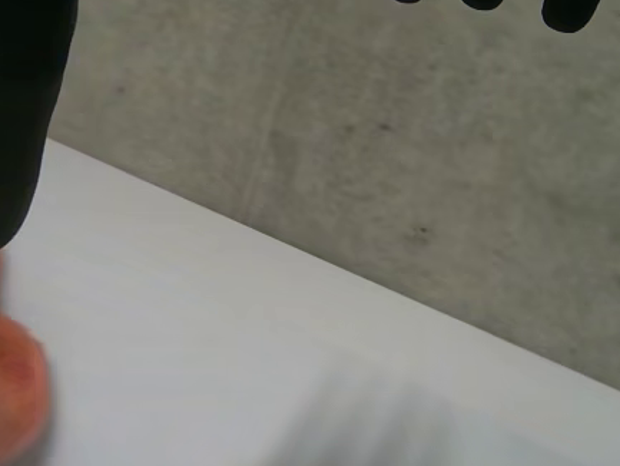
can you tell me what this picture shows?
it's a close, tilted view of a smooth white surface with a rounded reddish-orange object at its left edge, a mottled grey area beyond it, and black gripper parts poking in.

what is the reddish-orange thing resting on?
the white surface

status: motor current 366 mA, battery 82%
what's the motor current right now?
the motor current is 366 mA.

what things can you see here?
a white surface, a mottled grey surface, part of a reddish-orange object and some black gripper parts.

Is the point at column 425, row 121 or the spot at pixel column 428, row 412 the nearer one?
The spot at pixel column 428, row 412

